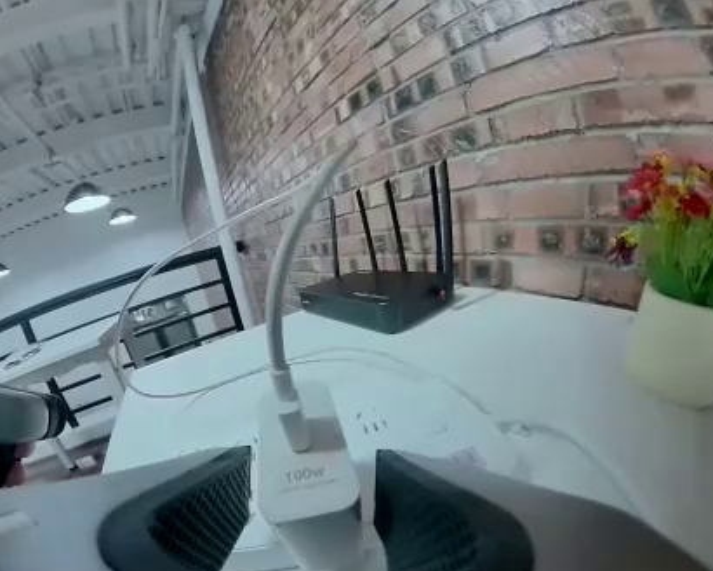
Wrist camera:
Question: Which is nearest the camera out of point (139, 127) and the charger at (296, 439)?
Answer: The charger at (296, 439).

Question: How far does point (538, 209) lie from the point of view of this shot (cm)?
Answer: 36.6 cm.

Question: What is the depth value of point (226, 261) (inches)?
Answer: 56.3 in.

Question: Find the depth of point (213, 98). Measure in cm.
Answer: 137.7 cm.

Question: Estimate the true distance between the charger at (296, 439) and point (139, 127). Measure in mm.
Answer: 3568 mm.

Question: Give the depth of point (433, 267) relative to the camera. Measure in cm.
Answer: 55.1 cm.

